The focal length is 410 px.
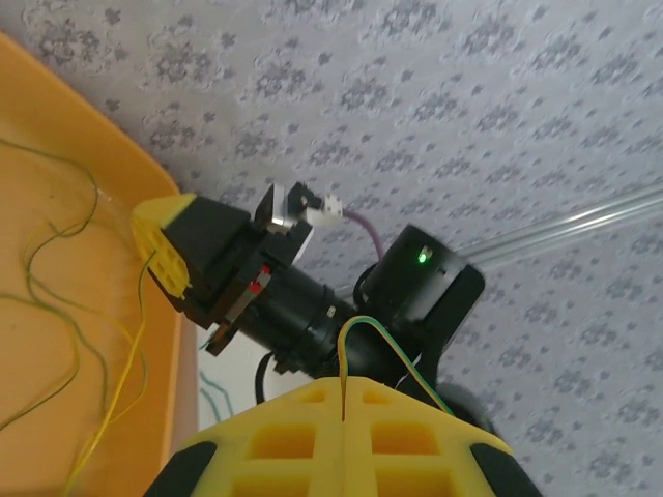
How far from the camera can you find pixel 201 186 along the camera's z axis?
491mm

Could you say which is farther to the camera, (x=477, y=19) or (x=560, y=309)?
(x=560, y=309)

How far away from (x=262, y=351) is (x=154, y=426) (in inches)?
12.04

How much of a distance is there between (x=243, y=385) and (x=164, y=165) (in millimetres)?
302

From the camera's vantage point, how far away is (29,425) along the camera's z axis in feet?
0.948

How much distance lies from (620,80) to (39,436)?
0.654 m

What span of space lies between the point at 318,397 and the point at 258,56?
13.85 inches

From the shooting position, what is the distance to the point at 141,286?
39.8 centimetres

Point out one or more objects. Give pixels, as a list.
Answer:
- green-yellow cable (364, 319)

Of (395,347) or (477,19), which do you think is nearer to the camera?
(395,347)

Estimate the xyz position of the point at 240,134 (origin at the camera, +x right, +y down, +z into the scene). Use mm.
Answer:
(-102, -123, 434)

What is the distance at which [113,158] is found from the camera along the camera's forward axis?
0.396m

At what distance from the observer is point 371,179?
53.4cm

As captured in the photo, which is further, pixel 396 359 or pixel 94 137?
pixel 94 137

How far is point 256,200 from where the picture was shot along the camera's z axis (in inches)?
20.86

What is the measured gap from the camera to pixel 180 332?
1.198ft

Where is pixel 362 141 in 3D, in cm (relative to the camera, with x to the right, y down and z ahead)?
(3.0, -12.5, 47.3)

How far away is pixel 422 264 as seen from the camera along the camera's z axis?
0.837 ft
